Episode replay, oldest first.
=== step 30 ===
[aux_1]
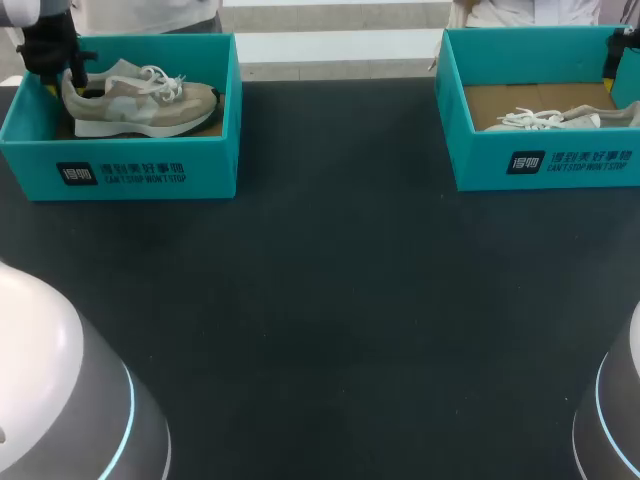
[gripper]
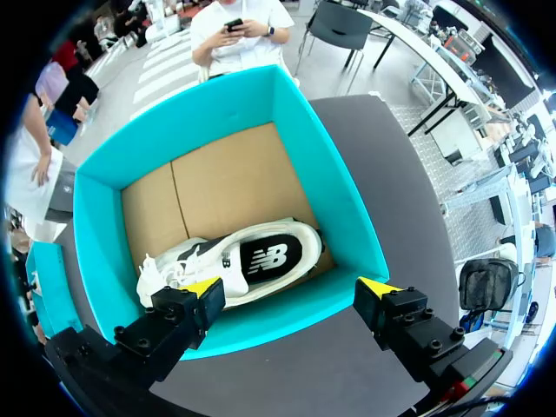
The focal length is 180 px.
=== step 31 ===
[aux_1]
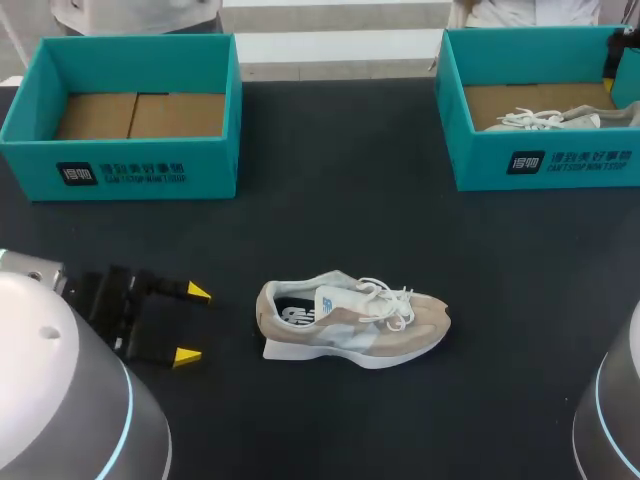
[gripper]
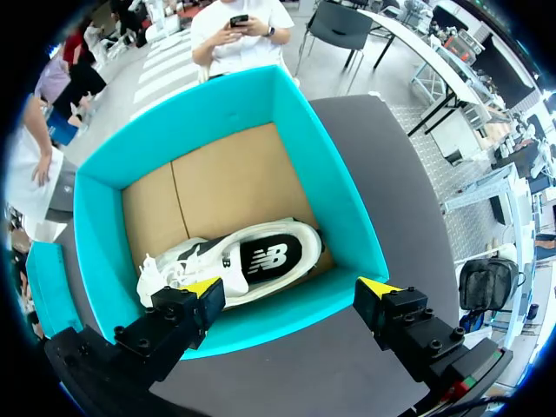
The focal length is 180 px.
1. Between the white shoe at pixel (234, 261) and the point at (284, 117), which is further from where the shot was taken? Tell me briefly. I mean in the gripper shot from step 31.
It would be the point at (284, 117).
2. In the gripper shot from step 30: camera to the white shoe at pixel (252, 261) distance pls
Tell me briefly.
The white shoe at pixel (252, 261) sits about 23.4 centimetres away.
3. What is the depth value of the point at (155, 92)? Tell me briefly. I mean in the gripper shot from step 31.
I'd say 109.7 centimetres.
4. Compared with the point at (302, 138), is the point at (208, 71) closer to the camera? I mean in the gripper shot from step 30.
no
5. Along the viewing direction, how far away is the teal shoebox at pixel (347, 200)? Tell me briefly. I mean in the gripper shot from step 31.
It's about 17.9 centimetres away.
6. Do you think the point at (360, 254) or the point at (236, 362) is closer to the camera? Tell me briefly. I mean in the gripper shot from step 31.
Looks like the point at (360, 254).
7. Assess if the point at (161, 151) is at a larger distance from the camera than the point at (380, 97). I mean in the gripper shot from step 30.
no
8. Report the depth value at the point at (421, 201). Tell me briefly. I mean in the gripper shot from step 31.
33.7 centimetres, roughly.
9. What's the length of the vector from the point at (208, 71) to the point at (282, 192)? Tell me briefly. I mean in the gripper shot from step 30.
approx 95.2 centimetres
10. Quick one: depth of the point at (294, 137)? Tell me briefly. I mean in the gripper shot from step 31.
Its depth is about 24.8 centimetres.
